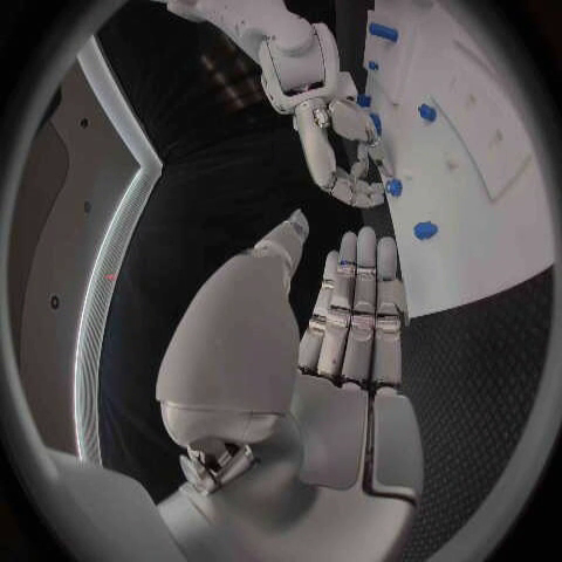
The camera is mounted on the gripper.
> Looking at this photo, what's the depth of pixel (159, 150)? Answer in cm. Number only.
110.4
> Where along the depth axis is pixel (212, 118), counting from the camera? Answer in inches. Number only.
40.3
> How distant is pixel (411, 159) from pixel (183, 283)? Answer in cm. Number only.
102.3
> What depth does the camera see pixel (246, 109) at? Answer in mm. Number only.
1011
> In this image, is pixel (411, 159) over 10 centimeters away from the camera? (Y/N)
Y
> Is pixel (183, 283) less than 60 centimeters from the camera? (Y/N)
N
